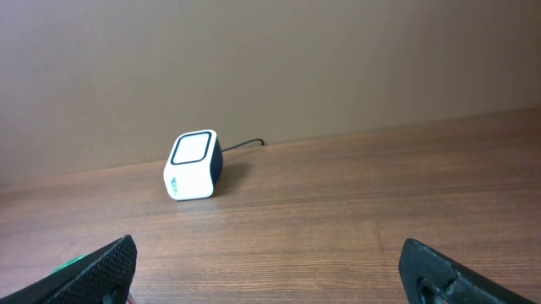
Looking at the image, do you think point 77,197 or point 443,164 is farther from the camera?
point 77,197

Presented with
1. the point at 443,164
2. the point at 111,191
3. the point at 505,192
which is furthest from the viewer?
the point at 111,191

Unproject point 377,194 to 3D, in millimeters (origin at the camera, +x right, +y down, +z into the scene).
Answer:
(162, 65, 406)

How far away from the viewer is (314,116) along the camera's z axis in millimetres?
608

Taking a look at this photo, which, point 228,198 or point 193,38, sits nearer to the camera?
point 228,198

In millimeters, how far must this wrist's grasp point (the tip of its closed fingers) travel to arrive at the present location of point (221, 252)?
294

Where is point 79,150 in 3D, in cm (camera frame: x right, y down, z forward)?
(-50.3, -0.1, 72.4)

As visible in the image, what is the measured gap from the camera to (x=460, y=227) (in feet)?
1.047

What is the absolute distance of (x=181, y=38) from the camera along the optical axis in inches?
22.12

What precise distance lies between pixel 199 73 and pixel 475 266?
1.829 feet

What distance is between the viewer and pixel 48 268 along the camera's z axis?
408 millimetres

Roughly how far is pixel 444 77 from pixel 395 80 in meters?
0.093

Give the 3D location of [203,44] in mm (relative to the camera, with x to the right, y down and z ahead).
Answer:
(-133, -220, 562)

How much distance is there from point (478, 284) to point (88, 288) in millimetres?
96

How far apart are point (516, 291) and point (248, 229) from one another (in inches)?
11.60

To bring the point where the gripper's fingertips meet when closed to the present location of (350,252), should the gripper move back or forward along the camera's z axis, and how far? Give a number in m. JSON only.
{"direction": "forward", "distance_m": 0.225}

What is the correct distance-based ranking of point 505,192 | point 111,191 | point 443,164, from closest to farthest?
point 505,192 → point 443,164 → point 111,191

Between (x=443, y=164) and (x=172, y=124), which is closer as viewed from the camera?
(x=443, y=164)

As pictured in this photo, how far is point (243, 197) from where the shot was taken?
477mm

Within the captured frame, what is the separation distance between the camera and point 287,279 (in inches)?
12.01

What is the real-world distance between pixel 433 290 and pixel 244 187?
436 millimetres

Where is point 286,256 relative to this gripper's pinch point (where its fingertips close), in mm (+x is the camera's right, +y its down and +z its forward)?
(23, 95, 242)

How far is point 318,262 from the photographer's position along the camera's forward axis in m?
0.318

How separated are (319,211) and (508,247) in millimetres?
211

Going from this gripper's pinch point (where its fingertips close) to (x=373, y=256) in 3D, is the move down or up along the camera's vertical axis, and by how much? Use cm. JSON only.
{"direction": "down", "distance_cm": 8.5}

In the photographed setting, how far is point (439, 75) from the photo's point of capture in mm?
539

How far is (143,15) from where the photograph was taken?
54.9 cm
